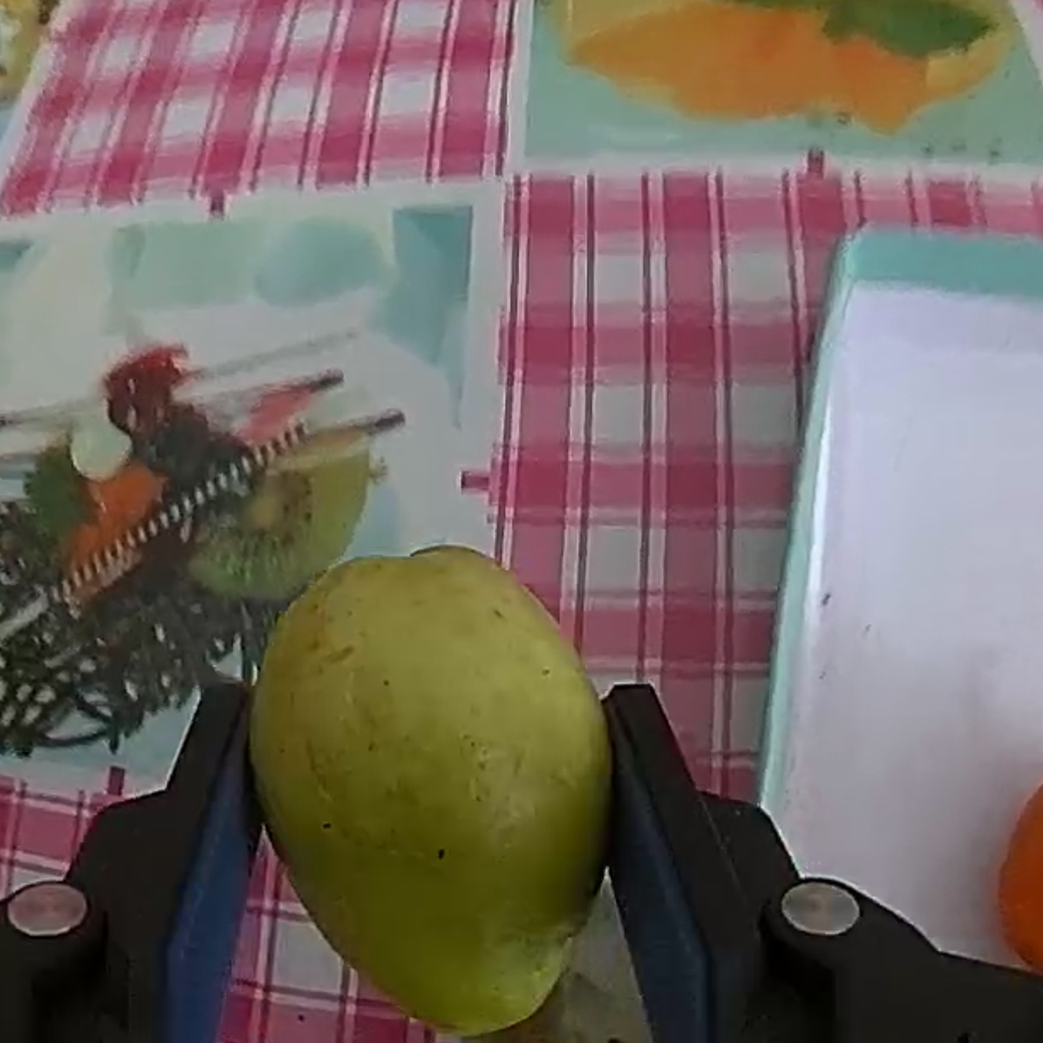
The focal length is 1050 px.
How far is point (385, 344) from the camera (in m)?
0.198
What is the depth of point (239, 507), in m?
0.192
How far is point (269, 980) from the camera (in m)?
0.155
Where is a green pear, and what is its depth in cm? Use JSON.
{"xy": [434, 785], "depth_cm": 9.4}
